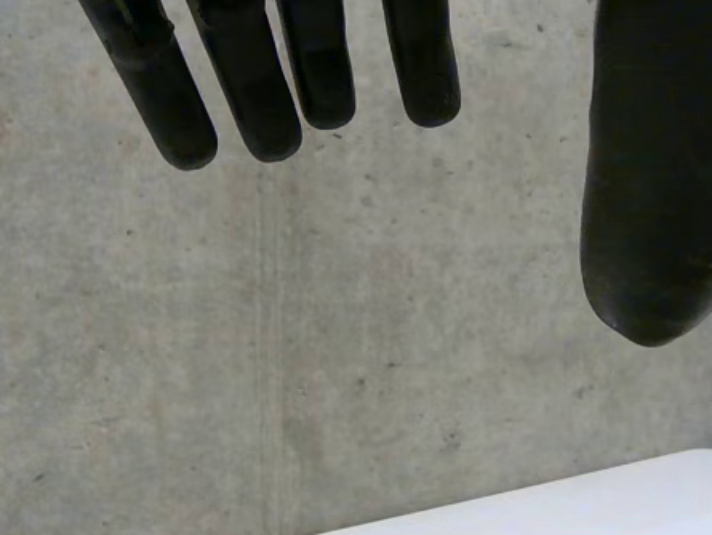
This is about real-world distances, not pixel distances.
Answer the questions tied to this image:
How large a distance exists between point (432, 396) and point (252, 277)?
252mm

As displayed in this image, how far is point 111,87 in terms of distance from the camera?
60.7 centimetres

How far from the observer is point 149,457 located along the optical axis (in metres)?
0.621

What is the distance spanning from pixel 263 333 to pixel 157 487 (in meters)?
0.172

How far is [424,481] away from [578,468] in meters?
0.228

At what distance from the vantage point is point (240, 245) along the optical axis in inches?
25.72

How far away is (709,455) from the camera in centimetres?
85.7

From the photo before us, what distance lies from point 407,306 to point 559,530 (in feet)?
0.944

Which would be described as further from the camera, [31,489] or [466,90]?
[466,90]

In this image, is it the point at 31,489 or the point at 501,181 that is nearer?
the point at 31,489

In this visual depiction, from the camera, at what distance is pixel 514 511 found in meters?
0.710

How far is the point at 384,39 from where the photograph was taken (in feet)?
2.351

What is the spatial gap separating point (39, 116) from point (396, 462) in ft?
1.655

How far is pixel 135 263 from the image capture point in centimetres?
61.6

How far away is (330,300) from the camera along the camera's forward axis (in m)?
0.690

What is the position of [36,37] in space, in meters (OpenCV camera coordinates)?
(-0.291, -0.210, 0.584)

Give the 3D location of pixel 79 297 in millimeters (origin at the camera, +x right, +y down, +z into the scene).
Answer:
(-251, 26, 598)

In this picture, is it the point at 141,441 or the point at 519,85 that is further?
the point at 519,85

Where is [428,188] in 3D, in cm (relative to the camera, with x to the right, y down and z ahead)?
(8.6, -9.4, 73.7)

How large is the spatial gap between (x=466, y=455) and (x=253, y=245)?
35.4 cm

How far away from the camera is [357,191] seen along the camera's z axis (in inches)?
27.67
